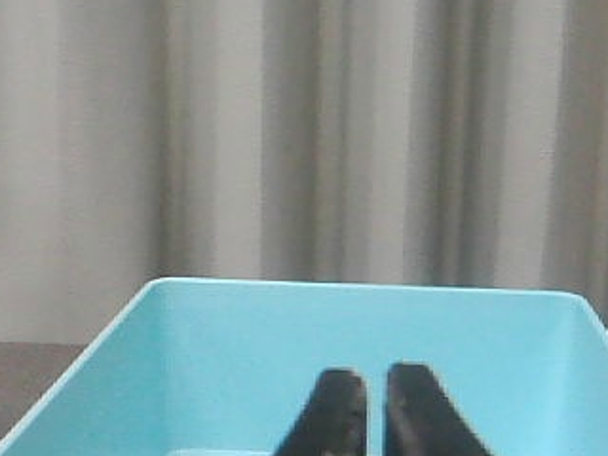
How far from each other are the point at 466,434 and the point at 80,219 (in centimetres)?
62.4

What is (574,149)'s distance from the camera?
66.5 centimetres

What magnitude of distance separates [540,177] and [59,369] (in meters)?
0.362

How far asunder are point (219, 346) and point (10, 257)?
25.6cm

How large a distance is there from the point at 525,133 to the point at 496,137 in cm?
2.3

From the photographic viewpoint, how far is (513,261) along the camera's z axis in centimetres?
68.4

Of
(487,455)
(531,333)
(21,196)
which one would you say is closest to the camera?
(487,455)

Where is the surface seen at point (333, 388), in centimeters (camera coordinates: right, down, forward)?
(0.3, 1.8, 10.5)

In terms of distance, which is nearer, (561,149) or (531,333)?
(531,333)

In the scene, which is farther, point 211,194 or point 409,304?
point 211,194

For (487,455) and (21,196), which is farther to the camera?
(21,196)

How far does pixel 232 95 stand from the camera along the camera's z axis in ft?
2.213

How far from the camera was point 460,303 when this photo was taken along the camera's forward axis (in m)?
0.504

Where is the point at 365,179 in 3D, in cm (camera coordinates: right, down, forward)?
(4.6, -3.6, 69.2)

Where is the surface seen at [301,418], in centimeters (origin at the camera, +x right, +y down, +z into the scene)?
(0.0, 2.0, 9.7)

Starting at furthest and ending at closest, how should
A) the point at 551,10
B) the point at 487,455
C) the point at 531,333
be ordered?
the point at 551,10
the point at 531,333
the point at 487,455

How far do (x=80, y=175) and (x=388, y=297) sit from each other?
0.279 m

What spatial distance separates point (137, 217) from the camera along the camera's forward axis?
0.700 metres

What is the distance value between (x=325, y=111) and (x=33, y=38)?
0.689ft

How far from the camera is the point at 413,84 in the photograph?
657mm

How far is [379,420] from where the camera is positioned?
0.318 feet

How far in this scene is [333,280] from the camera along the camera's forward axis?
28.54 inches

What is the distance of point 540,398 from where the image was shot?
0.512 meters
